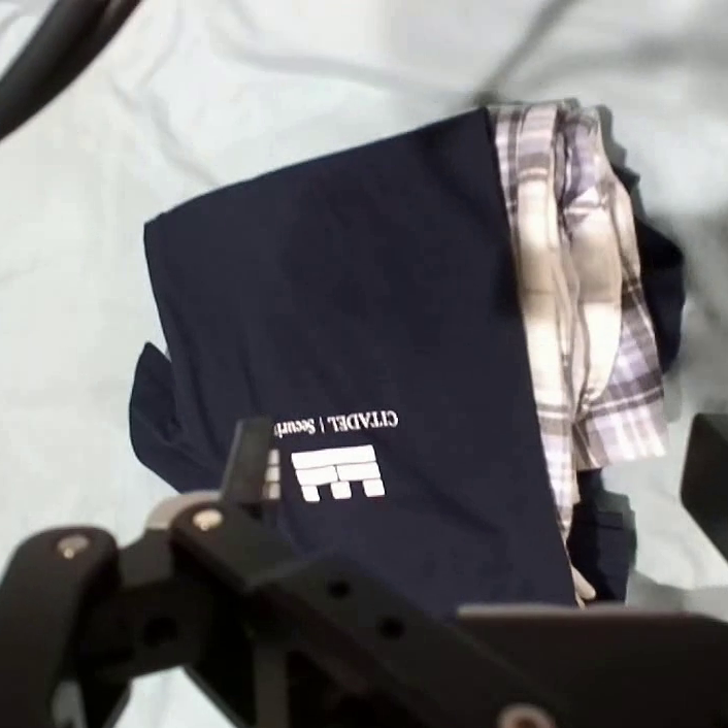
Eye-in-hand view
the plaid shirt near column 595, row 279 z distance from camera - 35.8 cm
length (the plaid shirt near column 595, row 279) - 17.7 cm
